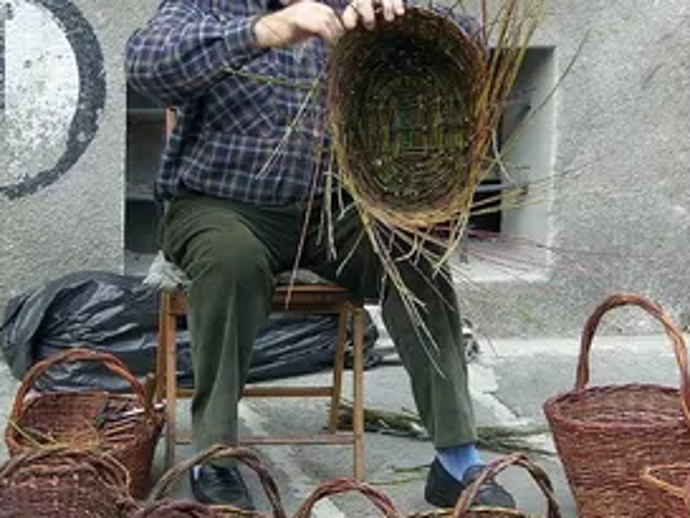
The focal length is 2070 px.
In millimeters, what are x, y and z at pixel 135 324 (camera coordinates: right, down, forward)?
(-629, 197, 6177)

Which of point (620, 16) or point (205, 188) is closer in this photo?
point (205, 188)

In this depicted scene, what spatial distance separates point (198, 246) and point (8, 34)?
135 centimetres

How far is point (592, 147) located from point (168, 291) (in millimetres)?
1873

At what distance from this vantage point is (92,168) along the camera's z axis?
20.8 feet

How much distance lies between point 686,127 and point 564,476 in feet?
5.43

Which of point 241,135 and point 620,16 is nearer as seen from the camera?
point 241,135

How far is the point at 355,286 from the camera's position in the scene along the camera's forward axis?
5381 millimetres

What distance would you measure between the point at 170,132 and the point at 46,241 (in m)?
1.03

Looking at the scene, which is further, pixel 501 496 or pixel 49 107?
pixel 49 107

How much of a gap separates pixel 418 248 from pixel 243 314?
1.89 feet

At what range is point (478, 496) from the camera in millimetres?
5170

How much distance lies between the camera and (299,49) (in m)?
5.28

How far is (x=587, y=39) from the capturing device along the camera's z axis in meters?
6.64

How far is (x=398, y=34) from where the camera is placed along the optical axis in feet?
16.3

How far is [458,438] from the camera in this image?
5.30 metres

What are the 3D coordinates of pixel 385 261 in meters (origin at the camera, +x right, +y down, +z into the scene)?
(0.10, 0.01, 4.87)

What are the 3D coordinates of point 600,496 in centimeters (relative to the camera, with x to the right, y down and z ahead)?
(65, 60, 525)

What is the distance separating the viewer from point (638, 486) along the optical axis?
5222 mm

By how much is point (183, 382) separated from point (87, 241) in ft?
2.08

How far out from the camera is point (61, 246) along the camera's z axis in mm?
6383
